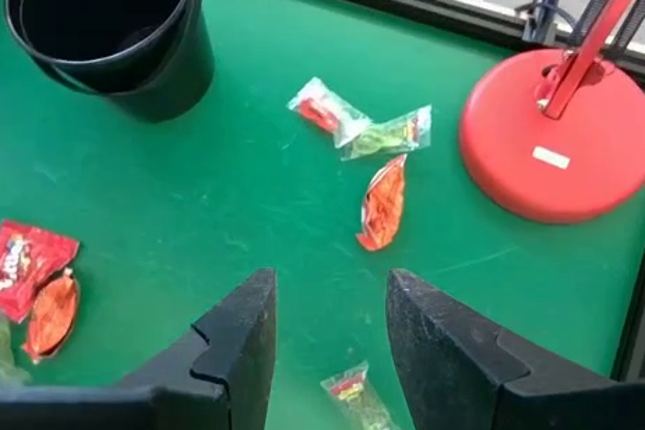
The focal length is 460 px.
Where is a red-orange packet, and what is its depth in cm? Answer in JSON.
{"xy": [383, 200], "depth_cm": 35.9}
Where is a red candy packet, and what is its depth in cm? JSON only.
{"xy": [32, 250], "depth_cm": 39.0}
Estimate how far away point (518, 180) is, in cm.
34.9
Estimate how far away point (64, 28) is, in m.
0.390
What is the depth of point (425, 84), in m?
0.408
